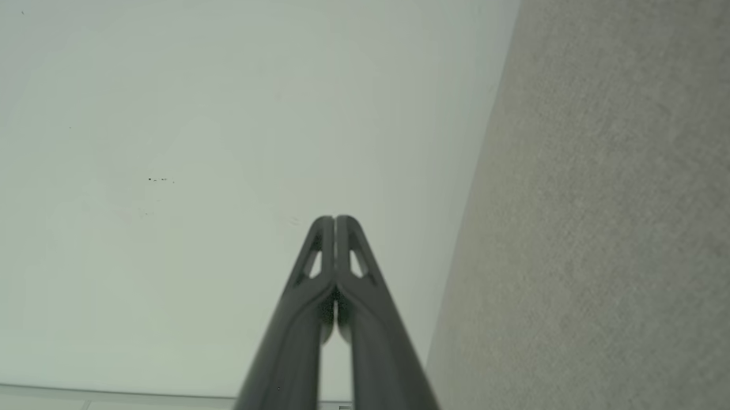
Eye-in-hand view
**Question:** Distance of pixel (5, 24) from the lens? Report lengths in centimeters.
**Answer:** 48.6 centimeters

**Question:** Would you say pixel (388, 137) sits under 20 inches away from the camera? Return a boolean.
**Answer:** False

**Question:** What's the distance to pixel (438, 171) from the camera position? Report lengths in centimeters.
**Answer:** 70.5 centimeters

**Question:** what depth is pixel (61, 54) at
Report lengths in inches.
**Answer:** 20.4 inches

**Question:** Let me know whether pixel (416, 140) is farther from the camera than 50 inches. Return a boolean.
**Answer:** False

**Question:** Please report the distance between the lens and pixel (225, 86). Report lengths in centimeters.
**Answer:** 60.3 centimeters

